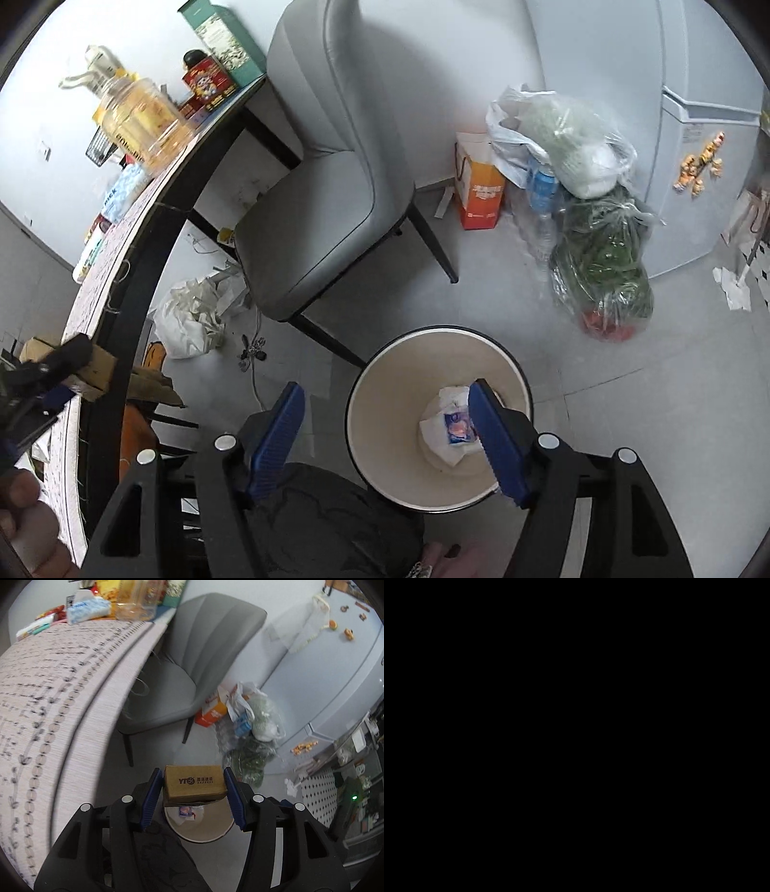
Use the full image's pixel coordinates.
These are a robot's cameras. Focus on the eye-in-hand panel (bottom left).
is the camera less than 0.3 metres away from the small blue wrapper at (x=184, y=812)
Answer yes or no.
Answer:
No.
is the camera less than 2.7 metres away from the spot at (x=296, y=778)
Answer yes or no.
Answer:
Yes.
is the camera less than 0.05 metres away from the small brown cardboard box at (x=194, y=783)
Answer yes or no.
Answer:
No.
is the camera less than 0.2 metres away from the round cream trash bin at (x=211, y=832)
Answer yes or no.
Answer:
No.
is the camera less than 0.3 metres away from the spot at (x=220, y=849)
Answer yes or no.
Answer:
No.
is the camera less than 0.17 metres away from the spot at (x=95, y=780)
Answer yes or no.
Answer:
Yes.
